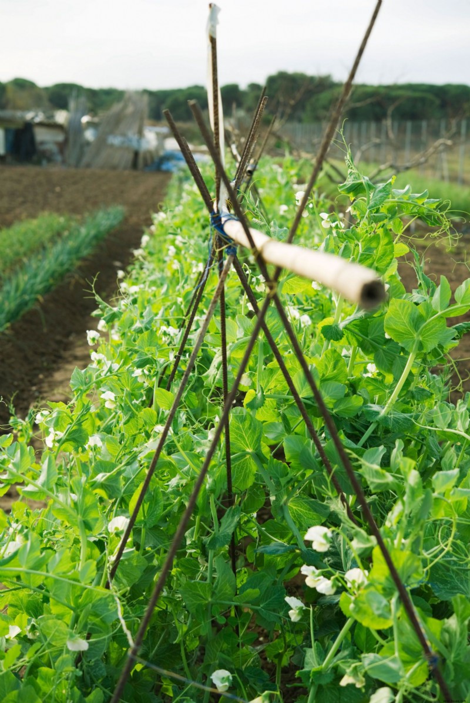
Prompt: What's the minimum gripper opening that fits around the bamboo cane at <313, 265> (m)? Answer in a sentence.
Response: The width across the bamboo cane at <313, 265> works out to 0.033 m.

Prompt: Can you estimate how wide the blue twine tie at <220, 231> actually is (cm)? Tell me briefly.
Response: The blue twine tie at <220, 231> measures 3.7 cm across.

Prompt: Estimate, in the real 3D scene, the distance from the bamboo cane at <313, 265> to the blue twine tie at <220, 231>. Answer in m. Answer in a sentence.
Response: Measured in 3D, the distance from the bamboo cane at <313, 265> to the blue twine tie at <220, 231> is 0.437 m.

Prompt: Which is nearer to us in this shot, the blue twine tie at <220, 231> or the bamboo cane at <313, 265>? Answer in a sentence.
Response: Checking the blue twine tie at <220, 231> against the bamboo cane at <313, 265>, the one with less depth is the bamboo cane.

